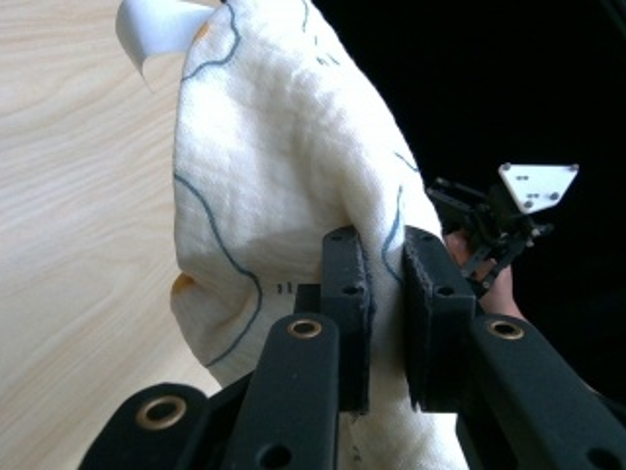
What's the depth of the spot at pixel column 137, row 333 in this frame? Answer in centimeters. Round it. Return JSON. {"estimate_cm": 26}
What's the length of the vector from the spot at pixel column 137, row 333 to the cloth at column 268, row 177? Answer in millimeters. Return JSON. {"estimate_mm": 191}
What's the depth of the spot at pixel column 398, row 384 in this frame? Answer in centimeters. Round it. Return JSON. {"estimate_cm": 9}
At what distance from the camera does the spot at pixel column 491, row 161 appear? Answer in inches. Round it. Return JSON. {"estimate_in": 42}
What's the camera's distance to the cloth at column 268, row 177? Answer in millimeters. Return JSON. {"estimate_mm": 112}
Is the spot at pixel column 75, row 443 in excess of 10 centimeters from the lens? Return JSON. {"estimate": true}
